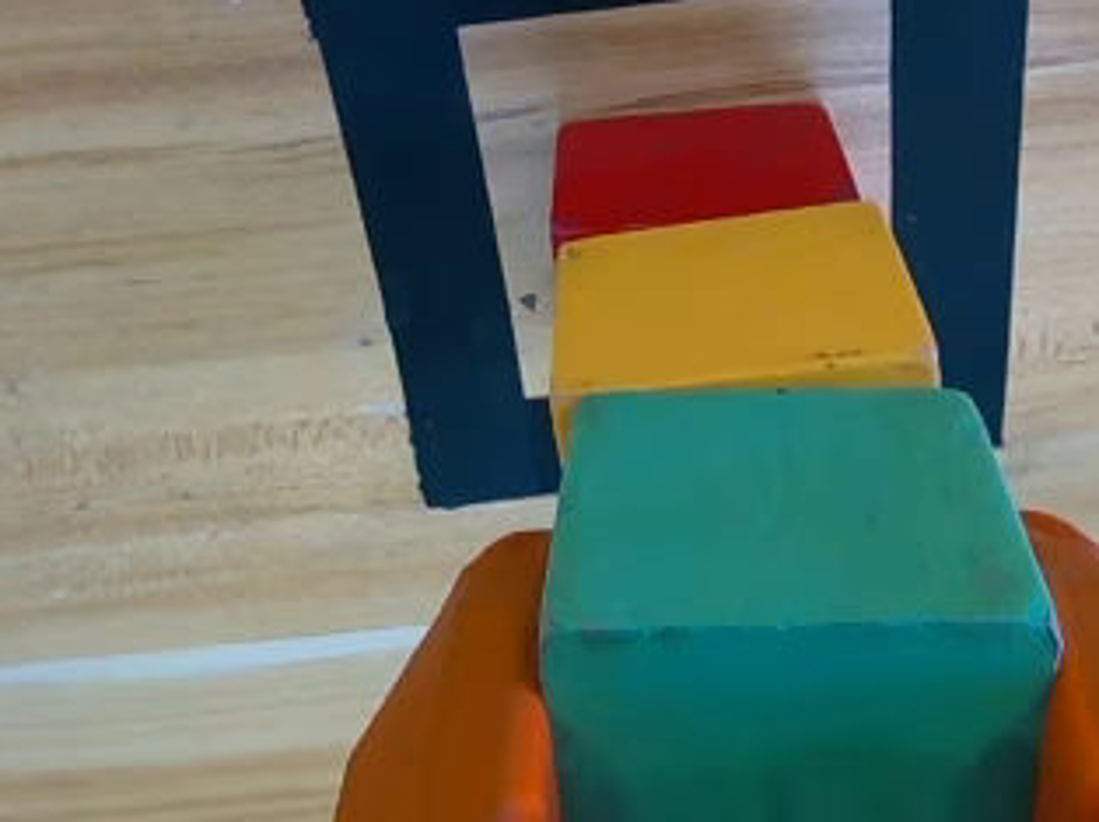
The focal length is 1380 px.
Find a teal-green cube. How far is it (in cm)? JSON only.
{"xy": [799, 641], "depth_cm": 10.7}
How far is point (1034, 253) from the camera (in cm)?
22.1
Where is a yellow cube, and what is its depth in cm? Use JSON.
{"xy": [799, 295], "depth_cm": 15.2}
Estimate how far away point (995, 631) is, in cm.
10.6
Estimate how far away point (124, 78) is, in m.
0.198
